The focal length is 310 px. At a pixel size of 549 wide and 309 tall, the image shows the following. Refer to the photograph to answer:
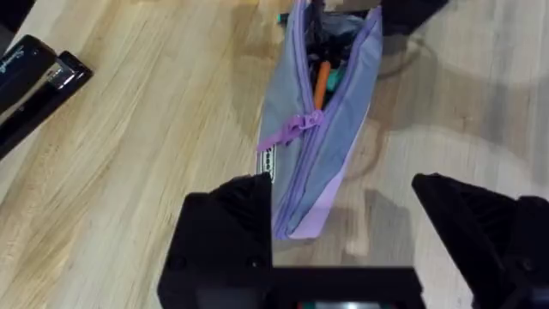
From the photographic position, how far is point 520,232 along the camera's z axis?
4.29 inches

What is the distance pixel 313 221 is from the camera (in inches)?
11.30

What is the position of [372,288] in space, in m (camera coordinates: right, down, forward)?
(0.028, 0.037, 0.087)

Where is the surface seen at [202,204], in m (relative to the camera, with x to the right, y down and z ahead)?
(-0.029, 0.019, 0.128)

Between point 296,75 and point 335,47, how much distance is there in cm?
9.1

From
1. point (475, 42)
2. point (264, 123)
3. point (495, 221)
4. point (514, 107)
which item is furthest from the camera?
point (475, 42)

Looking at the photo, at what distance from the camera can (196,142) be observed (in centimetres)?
33.4

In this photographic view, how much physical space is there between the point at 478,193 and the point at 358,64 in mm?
151

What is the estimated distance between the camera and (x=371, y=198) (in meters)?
0.314

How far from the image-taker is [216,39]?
0.368 metres

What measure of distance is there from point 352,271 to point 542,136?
14.02 inches

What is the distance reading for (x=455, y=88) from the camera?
345mm

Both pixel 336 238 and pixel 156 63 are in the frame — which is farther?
pixel 156 63

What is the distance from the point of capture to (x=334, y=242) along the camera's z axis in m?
0.304

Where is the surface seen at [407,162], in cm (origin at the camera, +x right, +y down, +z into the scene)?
(14.1, 0.5, 32.4)

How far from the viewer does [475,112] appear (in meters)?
0.338

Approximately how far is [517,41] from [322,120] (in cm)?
29.4

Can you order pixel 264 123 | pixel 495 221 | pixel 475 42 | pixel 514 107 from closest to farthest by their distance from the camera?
1. pixel 495 221
2. pixel 264 123
3. pixel 514 107
4. pixel 475 42

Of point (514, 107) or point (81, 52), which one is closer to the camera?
point (514, 107)

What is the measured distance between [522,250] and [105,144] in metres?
0.353

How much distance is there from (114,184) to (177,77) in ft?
0.443

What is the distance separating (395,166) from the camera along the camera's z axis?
1.060 feet

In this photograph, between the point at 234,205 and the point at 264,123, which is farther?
the point at 264,123
